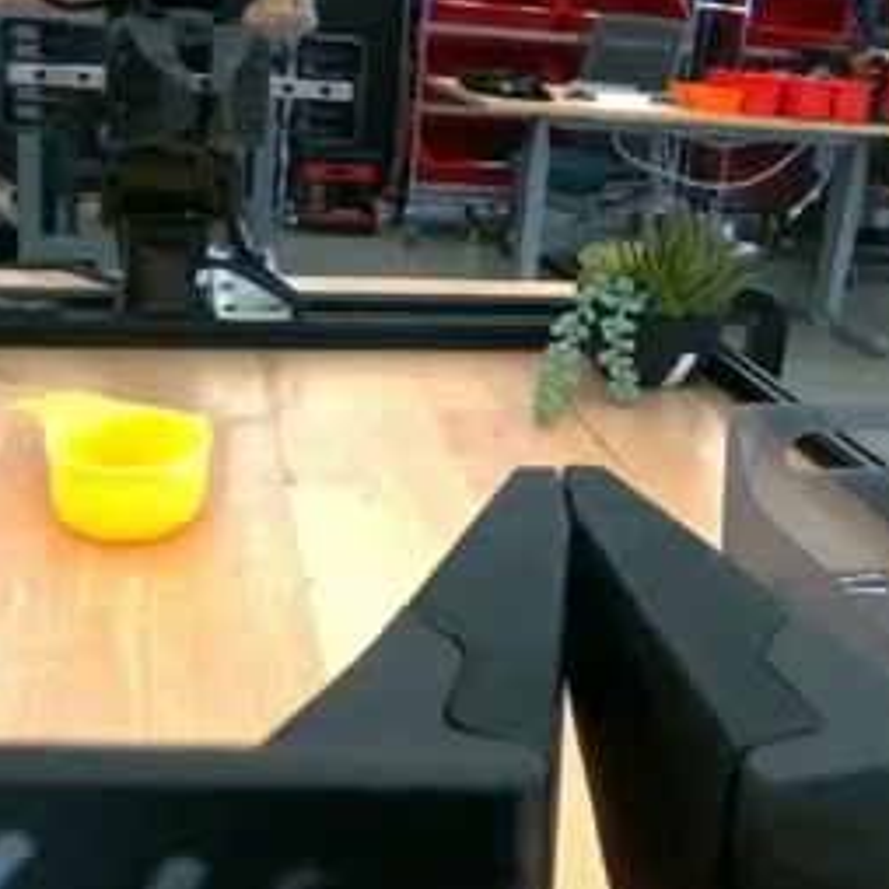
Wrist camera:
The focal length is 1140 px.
Which vertical line of a 3x3 composition grid lies closer to the yellow cup: right or left?
Answer:
left
With pixel columns counted from the left edge, is the yellow cup's column minus the centre column positive or negative?
Answer:
negative
